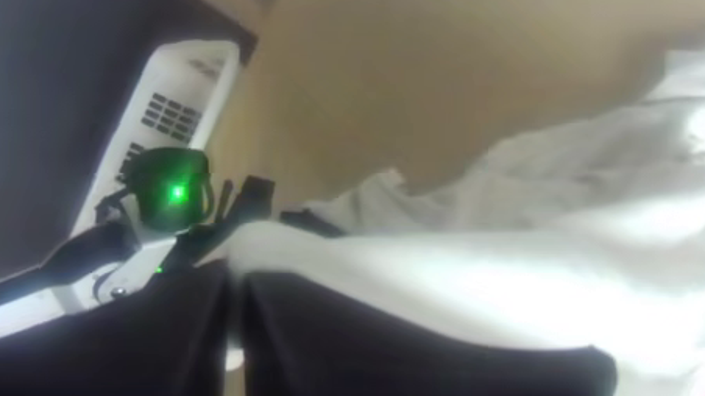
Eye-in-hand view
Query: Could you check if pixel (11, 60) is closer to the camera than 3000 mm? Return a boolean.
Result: true
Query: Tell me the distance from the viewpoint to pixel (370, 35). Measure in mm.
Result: about 693 mm
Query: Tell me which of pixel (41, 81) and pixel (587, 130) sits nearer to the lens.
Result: pixel (587, 130)
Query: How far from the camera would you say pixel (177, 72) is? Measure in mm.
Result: about 1144 mm
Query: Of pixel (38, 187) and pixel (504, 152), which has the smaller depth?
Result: pixel (504, 152)
